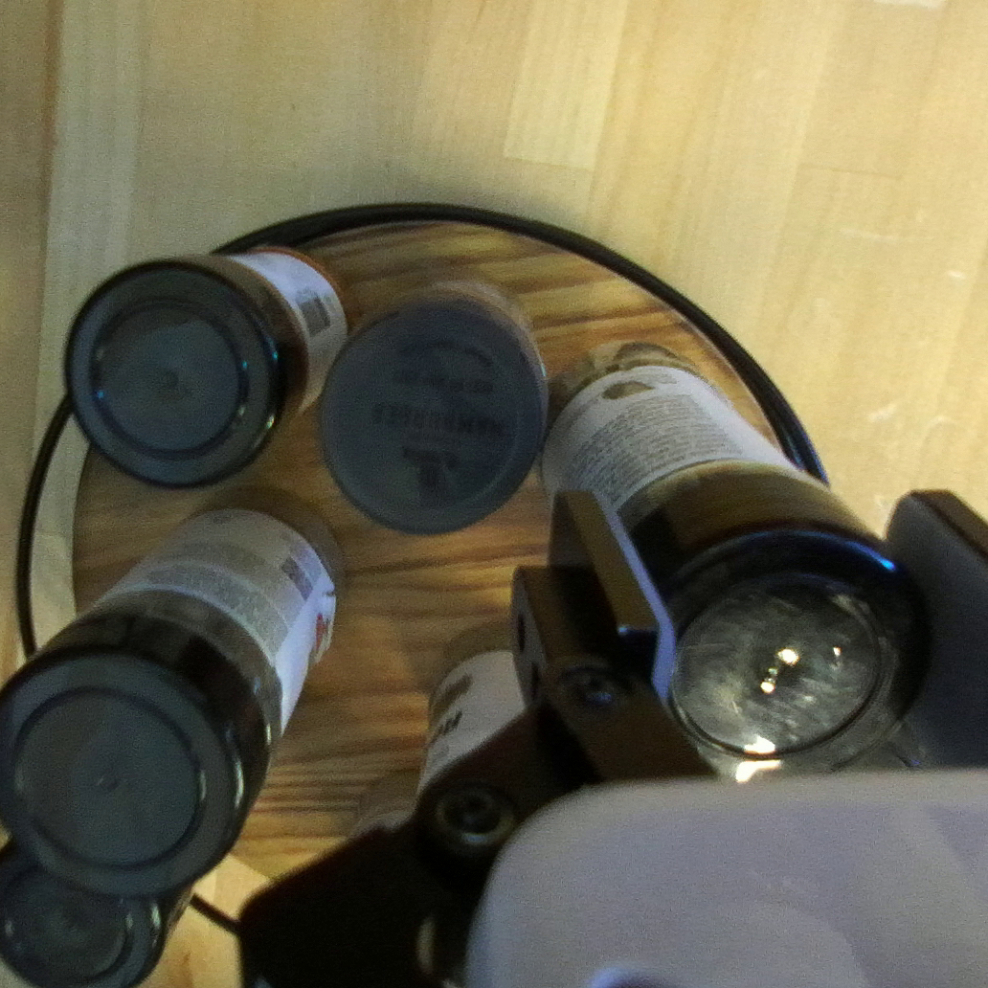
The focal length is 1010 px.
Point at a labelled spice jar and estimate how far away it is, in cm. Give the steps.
Pixel: (209, 332)
Edge pixels: (197, 256), (218, 480)
Apparent span = √((218 - 197)² + (480 - 256)²) = 225 px
Real span ≈ 4.3 cm
Distance from the camera = focal length × real span / apparent span = 1010 × 4.3 / 225 = 19.3 cm
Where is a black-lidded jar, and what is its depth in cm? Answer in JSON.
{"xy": [789, 670], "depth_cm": 14.5}
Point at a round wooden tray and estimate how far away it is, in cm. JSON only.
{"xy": [425, 587], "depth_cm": 30.9}
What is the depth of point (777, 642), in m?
0.144
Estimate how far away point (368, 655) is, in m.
0.317
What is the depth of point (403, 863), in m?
0.101
